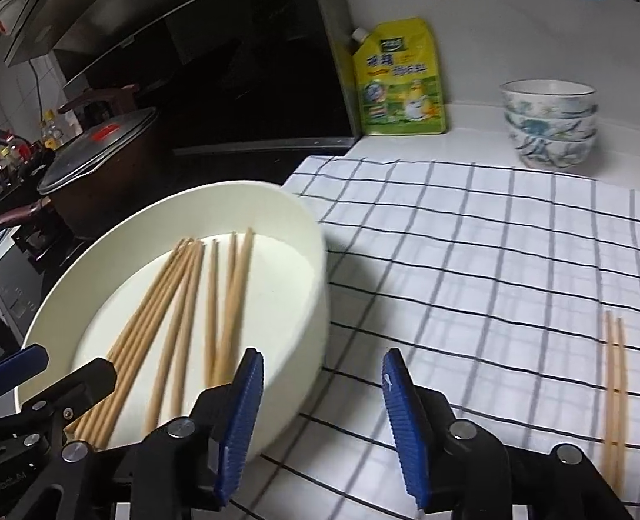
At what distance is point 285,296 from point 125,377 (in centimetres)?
14.9

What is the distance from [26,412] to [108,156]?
1.040 feet

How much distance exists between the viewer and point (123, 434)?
0.216 meters

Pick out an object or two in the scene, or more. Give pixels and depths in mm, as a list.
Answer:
- loose chopsticks (178, 329): 285 mm
- cloth (496, 240): 300 mm
- dish (303, 323): 184 mm

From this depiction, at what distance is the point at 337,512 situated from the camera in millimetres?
172

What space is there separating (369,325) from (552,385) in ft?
0.469

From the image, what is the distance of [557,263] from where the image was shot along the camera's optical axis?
0.859 ft

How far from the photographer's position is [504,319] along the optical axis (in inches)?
9.46

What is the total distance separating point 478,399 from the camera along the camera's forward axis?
0.667ft

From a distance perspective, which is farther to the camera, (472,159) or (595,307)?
(472,159)

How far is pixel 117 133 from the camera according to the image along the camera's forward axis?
34.9 centimetres

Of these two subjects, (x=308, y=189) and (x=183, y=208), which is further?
(x=308, y=189)

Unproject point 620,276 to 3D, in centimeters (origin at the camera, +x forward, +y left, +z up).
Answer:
(23.1, -25.7, -1.0)

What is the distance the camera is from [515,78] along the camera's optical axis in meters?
0.397

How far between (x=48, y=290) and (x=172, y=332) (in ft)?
1.241

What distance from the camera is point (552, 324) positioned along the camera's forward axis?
22.4 centimetres

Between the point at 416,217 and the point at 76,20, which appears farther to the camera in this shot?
the point at 76,20

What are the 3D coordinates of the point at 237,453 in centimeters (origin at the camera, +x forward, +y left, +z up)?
(7.8, 2.0, -4.7)
